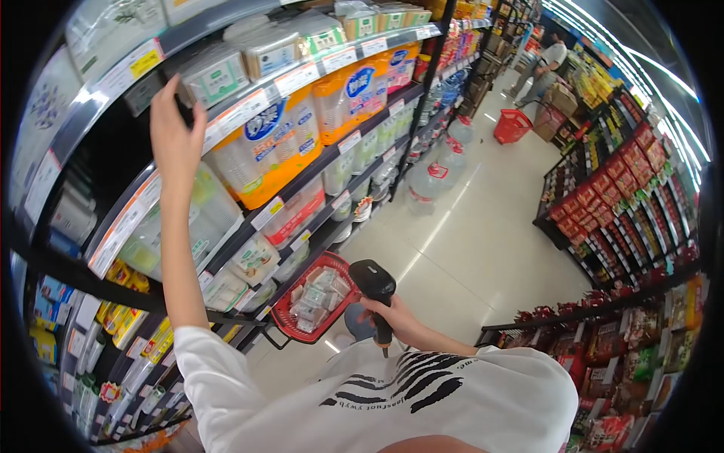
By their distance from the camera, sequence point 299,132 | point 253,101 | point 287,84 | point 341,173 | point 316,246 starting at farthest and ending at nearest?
1. point 316,246
2. point 341,173
3. point 299,132
4. point 287,84
5. point 253,101

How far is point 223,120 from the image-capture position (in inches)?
11.41

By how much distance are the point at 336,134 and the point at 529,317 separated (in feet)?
4.397

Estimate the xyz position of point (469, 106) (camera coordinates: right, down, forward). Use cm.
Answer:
(96.4, -104.3, 178.2)

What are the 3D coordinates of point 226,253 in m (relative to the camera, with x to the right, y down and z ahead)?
(-0.346, 0.084, 0.508)

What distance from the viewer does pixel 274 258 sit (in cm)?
73.7

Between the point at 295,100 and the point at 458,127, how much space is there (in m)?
1.884

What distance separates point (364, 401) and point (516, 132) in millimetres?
2854

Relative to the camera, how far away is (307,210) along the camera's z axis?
2.568 feet

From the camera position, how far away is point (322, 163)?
647mm

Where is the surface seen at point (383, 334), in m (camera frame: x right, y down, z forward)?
(0.036, 0.214, 0.396)

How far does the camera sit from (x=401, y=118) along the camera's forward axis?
0.977 metres

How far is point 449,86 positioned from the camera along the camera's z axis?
127.2 cm

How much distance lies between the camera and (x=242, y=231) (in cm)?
52.0

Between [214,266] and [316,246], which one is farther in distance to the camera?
[316,246]

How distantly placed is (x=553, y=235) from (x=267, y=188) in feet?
7.727

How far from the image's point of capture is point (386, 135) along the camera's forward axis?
97.1 cm

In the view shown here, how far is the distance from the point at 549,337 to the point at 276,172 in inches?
57.31

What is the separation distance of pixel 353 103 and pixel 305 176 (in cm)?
24.6

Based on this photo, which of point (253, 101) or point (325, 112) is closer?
point (253, 101)

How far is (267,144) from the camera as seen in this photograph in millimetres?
430

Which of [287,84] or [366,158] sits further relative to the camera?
[366,158]

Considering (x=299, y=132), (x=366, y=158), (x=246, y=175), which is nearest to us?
(x=246, y=175)
